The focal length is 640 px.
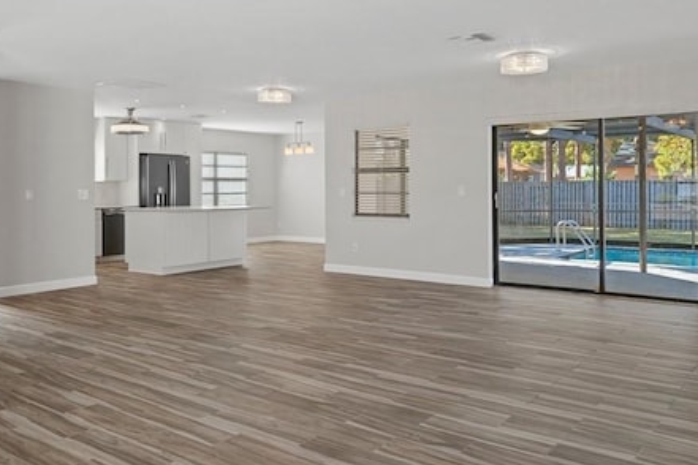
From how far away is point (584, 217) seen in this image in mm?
7662

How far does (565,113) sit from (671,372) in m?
3.97

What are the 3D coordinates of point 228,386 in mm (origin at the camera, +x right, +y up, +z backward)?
(-729, -932, -3835)

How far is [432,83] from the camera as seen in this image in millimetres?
7969

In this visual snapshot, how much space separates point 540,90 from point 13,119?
621cm

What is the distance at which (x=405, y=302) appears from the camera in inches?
269

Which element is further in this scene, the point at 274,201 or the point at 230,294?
the point at 274,201

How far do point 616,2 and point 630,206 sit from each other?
3.24 m

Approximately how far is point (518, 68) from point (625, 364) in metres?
2.79

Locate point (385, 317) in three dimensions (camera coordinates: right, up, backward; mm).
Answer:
(335, -795, -6058)

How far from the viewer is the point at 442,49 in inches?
238

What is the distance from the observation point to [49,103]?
25.2ft

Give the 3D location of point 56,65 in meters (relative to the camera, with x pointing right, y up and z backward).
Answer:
(-3.00, 1.71, -6.33)

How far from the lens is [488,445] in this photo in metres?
3.02

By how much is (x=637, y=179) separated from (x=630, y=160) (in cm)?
22

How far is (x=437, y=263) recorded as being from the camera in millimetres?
8481

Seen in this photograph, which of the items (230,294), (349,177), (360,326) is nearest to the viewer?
(360,326)

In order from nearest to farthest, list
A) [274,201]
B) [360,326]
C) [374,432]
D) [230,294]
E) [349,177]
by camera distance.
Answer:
[374,432] < [360,326] < [230,294] < [349,177] < [274,201]

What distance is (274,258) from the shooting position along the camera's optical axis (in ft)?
37.1

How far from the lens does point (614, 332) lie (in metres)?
5.45

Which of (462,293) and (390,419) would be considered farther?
(462,293)

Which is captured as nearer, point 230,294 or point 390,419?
point 390,419

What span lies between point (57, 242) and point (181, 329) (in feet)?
10.7
